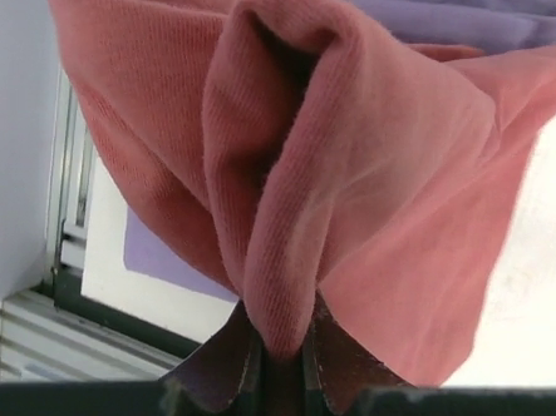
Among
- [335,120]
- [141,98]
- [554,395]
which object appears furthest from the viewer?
[141,98]

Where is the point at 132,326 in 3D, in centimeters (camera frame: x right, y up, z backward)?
(-12.9, -10.4, -42.9)

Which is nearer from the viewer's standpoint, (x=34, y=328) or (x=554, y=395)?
(x=554, y=395)

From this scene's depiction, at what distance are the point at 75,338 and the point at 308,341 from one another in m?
0.399

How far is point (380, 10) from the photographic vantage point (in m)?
0.287

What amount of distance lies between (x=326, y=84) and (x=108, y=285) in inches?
14.41

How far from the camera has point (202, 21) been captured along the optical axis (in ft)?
0.353

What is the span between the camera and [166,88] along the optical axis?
0.363 feet

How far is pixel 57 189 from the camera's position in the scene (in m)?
0.436

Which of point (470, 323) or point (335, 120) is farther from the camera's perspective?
point (470, 323)

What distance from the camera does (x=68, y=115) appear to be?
1.367ft

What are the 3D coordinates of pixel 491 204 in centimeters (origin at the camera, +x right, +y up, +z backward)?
(12.3, 0.2, -28.3)

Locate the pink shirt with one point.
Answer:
(389,193)

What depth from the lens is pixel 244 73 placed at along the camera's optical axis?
0.319 ft

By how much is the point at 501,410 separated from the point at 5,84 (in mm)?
427

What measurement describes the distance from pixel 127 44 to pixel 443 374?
0.946 ft

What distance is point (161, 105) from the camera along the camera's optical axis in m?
0.112

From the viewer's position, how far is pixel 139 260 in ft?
1.241
